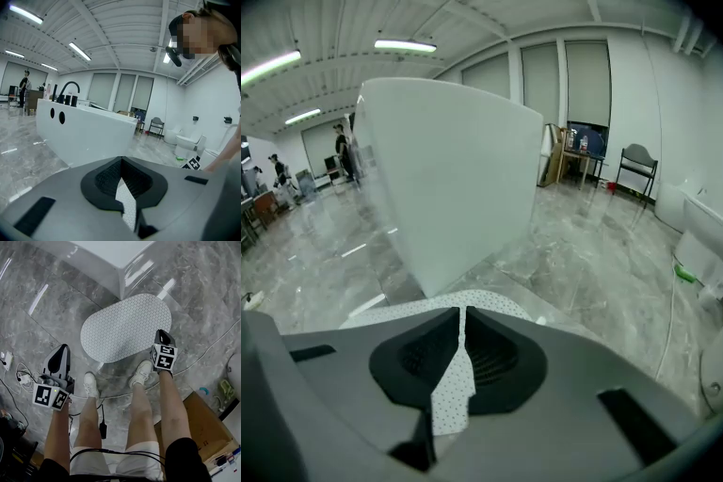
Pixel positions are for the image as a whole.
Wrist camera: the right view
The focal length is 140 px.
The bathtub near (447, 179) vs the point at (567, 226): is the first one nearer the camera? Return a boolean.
True
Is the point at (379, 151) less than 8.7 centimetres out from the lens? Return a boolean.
False
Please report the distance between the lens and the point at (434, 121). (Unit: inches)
~9.0 inches
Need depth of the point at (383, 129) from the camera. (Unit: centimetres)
~17.2 centimetres
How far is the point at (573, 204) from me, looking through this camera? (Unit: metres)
~1.150 metres
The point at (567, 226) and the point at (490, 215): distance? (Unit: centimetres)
~61.8 centimetres
